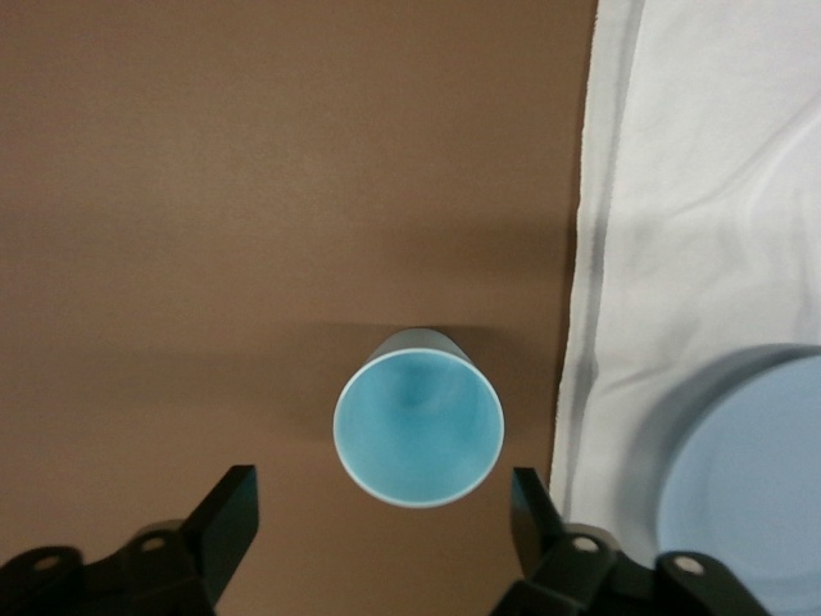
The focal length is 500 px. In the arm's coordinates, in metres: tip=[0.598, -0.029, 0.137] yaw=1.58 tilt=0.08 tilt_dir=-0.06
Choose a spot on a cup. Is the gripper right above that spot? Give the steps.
Cup: pixel (420, 416)
Where the gripper would land: (398, 378)
Error right in the image ≈ 0.013 m
Error up in the image ≈ -0.024 m
Image right, in the arm's axes = (cos(yaw), sin(yaw)) = (cos(1.58), sin(1.58)) = (-0.009, 1.000)
Image up, in the arm's axes = (-sin(yaw), cos(yaw)) = (-1.000, -0.009)
Move = error right × image right + error up × image up = 0.013 × (-0.009, 1.000) + (-0.024) × (-1.000, -0.009) = (0.024, 0.013) m
New position = tip + move = (0.598, -0.029) + (0.024, 0.013) = (0.622, -0.016) m
Length of the move = √(0.024² + 0.013²) = 0.027 m
Lined up (within 0.02 m)? 0.027 ≥ 0.02, so no
